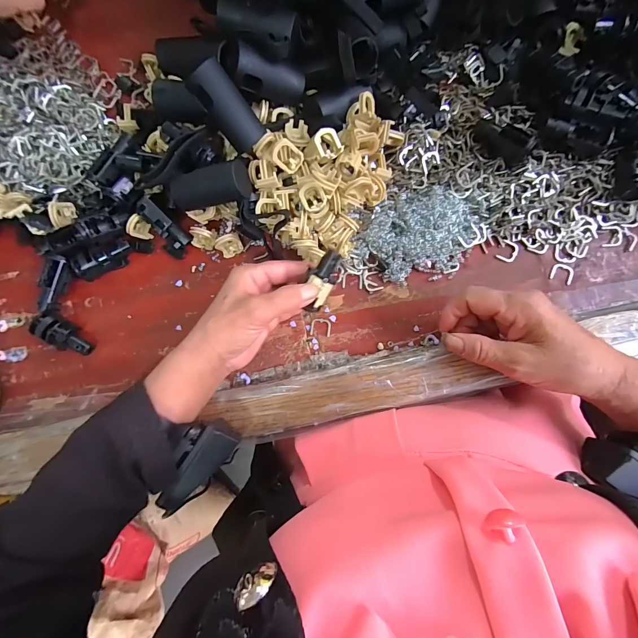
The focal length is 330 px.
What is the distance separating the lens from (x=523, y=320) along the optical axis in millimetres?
218

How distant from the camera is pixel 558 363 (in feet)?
0.687

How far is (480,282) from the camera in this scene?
12.15 inches

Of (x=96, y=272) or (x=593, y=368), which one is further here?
(x=96, y=272)

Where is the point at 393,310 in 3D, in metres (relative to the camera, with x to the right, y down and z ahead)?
(0.070, -0.008, 0.307)

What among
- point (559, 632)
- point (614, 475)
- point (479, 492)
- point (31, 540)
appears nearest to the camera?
point (559, 632)

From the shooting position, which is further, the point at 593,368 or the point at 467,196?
the point at 467,196

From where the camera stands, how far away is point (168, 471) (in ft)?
0.766

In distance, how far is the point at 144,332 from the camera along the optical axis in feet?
1.034

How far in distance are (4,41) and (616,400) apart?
65.2cm

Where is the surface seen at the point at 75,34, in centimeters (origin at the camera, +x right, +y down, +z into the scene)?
(-26.1, -30.6, 35.0)

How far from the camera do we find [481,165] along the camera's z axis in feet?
0.998

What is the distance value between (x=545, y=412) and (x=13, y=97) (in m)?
0.572

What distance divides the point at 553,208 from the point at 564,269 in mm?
58

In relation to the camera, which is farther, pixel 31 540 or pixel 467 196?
pixel 467 196

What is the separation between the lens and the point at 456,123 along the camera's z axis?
314 mm

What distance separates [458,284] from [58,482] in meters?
0.339

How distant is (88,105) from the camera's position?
1.078 feet

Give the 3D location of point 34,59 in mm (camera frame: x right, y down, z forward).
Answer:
(-300, -275, 344)

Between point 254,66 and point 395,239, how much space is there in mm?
182

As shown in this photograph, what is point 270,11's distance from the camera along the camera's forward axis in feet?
0.832

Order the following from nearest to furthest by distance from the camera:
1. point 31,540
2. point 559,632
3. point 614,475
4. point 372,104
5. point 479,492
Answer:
1. point 559,632
2. point 479,492
3. point 31,540
4. point 614,475
5. point 372,104

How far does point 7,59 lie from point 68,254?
9.38 inches
